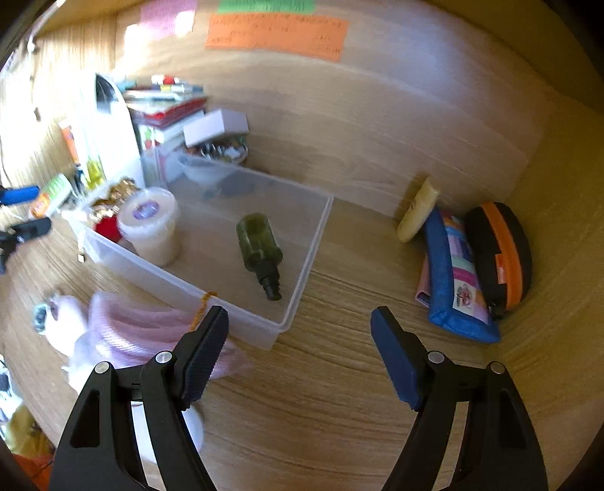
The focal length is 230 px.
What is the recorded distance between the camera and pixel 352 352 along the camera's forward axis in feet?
0.688

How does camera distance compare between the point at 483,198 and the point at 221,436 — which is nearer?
the point at 221,436

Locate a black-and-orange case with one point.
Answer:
(502, 249)

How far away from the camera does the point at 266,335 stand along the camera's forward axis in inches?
6.71

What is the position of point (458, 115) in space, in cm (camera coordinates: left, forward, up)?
(-20.8, 21.2, 17.8)

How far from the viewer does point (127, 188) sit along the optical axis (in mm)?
185

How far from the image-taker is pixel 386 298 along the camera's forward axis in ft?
0.845

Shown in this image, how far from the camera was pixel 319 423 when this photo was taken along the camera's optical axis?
0.526 ft

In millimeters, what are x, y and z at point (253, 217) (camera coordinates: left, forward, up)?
(48, 241, 36)

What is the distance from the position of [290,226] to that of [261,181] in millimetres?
66

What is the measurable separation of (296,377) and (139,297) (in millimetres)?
179

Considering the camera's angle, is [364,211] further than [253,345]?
Yes

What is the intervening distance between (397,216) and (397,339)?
1.031 ft

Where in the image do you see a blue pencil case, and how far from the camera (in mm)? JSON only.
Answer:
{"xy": [453, 280], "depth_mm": 211}

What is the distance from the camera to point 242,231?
23.5 cm

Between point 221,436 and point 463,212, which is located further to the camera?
point 463,212

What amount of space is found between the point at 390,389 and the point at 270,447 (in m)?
0.125

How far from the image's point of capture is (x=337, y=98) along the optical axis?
25.7cm

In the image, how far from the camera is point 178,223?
275mm
